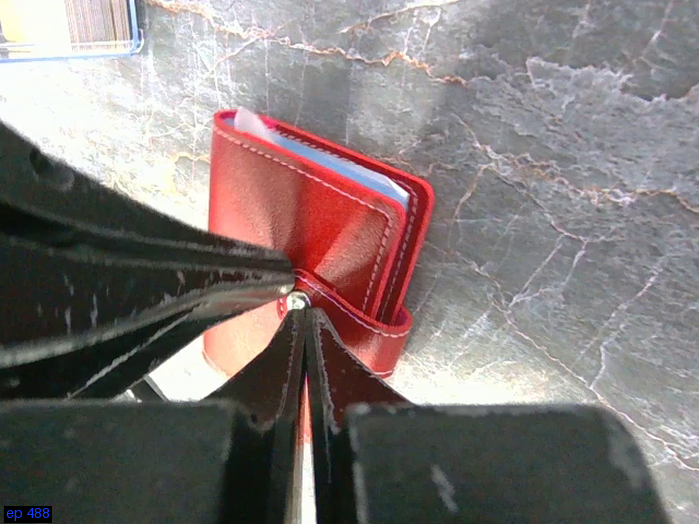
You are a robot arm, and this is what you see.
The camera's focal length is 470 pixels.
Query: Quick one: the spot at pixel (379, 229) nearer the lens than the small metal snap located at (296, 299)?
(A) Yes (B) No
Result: A
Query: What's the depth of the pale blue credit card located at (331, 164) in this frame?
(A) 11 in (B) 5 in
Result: B
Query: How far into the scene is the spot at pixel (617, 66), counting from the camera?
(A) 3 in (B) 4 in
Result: B
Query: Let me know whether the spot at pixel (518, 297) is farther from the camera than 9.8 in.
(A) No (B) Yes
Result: A
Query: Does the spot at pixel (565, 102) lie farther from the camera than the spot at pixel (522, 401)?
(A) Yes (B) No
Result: B
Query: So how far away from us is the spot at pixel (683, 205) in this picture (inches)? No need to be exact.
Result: 4 in.
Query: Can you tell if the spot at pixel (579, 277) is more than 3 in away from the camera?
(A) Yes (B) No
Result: A
